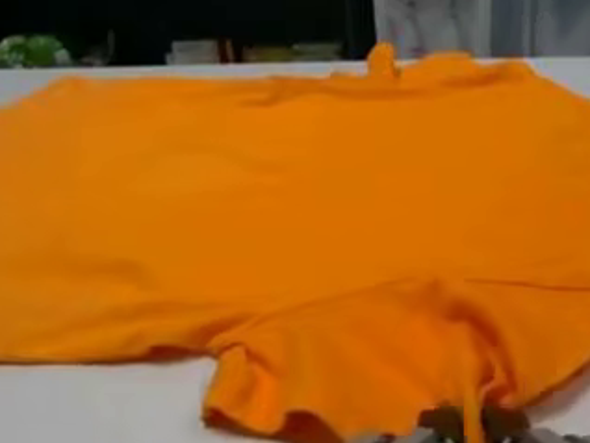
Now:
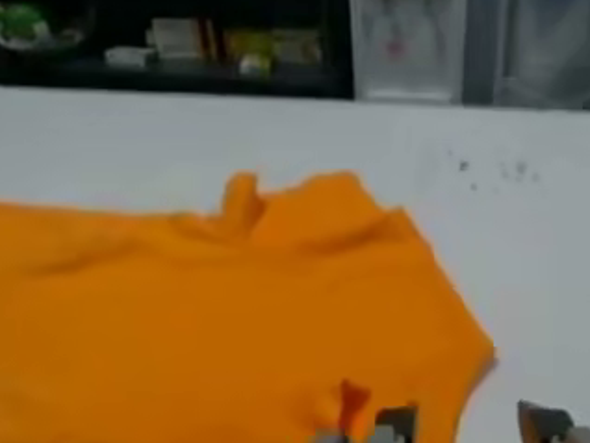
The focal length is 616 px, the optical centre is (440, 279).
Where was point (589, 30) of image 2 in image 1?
out of view
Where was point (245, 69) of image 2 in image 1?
hidden
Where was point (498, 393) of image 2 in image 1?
out of view
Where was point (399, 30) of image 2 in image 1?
[425, 32]
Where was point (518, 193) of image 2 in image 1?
out of view
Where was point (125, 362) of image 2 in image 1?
[258, 277]
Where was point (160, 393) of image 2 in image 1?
[310, 302]
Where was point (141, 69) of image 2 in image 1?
hidden
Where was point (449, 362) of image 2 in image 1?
out of view
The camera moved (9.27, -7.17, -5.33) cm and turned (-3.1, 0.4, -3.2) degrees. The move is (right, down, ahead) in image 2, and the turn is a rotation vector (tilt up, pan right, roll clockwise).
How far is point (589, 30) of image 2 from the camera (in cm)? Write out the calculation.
Same point in image 1: out of view, so can't triangulate
Depth ≈ 186.2 cm
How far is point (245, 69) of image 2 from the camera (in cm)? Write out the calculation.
Same point in image 1: hidden, so can't triangulate
Depth ≈ 175.7 cm
